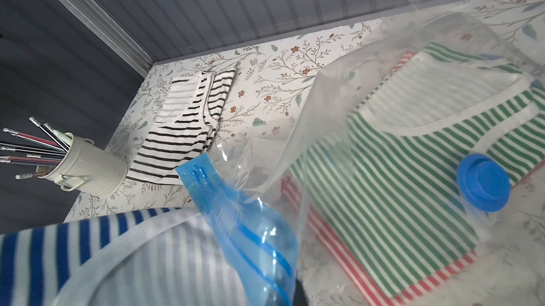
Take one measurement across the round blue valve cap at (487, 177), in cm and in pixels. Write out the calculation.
Actual size: about 4.3 cm
Opposite edges: (466, 199), (500, 165)
Apparent size = sqrt((500 - 466)^2 + (199 - 165)^2) = 48 px
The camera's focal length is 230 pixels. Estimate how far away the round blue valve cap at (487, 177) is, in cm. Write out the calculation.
Depth = focal length * actual size / apparent size = 230 * 4.3 / 48 = 20.6 cm
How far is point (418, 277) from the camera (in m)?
0.221
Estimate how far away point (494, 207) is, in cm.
21.2
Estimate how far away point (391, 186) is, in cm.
25.3
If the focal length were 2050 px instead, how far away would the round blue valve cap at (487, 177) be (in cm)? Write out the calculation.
Depth = focal length * actual size / apparent size = 2050 * 4.3 / 48 = 183.6 cm
